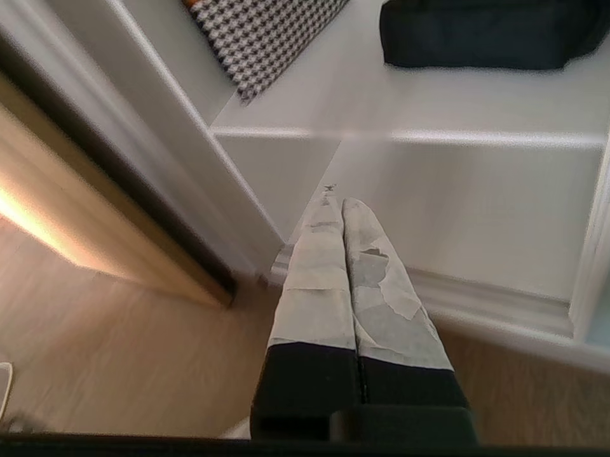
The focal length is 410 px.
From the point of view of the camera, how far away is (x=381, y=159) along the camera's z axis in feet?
4.260

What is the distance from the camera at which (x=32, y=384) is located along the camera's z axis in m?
1.362

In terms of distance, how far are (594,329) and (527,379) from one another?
21.0 centimetres

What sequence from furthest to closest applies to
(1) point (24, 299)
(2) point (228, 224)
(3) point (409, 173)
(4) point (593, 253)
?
(1) point (24, 299) → (3) point (409, 173) → (2) point (228, 224) → (4) point (593, 253)

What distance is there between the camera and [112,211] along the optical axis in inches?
36.05

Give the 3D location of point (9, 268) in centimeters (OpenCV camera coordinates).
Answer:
(-138.0, 18.8, 188.3)

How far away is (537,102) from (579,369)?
57.4 cm

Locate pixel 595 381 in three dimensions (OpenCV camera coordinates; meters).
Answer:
(0.582, 0.308, 0.818)

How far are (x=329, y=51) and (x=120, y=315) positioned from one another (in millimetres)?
1109

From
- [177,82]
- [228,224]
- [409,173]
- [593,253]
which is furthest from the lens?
[409,173]

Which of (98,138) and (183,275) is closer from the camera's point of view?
(98,138)

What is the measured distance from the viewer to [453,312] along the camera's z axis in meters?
0.923

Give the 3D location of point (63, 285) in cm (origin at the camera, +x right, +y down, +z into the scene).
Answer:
(-98.2, 23.2, 164.5)

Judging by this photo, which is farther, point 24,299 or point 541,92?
point 24,299

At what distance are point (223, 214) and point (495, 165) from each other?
74.3cm

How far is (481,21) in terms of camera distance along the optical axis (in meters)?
0.580

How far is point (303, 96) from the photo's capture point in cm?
83.5

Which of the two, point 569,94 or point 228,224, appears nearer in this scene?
point 569,94

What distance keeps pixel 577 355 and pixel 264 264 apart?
0.762m

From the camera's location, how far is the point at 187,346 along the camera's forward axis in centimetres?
121.7

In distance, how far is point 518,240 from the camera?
97.1 cm

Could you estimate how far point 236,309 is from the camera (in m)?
1.240

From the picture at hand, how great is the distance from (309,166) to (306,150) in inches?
2.00
